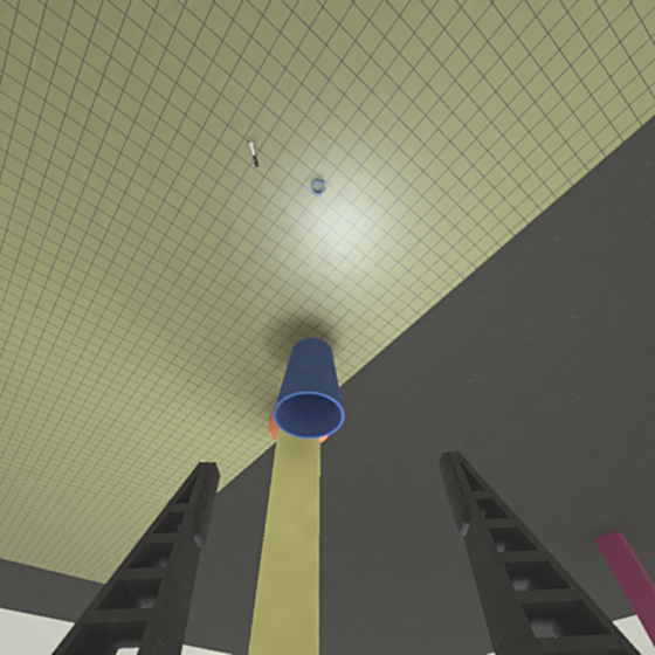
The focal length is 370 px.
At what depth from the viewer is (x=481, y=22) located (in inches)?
10.83

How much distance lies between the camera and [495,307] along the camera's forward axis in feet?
4.240

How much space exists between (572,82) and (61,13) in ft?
1.303

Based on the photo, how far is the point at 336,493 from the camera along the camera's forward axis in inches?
79.10

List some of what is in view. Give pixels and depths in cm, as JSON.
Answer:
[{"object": "bolt", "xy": [253, 153], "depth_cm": 32.4}, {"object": "nut", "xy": [317, 192], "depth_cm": 34.4}, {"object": "cup", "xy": [310, 378], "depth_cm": 38.2}]

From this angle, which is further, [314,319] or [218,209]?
[314,319]

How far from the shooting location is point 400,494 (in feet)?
6.614

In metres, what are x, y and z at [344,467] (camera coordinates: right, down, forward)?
(0.086, 0.710, 1.866)

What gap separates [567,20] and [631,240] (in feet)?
3.810

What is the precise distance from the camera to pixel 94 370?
0.484 metres

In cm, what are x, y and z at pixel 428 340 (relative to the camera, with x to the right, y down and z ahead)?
(38.0, 5.1, 138.2)

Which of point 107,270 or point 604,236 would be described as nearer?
point 107,270

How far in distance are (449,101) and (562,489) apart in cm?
230.8

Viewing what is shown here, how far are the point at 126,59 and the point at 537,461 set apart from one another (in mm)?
2150

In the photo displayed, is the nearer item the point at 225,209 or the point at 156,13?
the point at 156,13

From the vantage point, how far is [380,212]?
0.360 metres

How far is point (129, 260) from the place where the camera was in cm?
39.0

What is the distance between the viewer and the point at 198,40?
28.1 centimetres
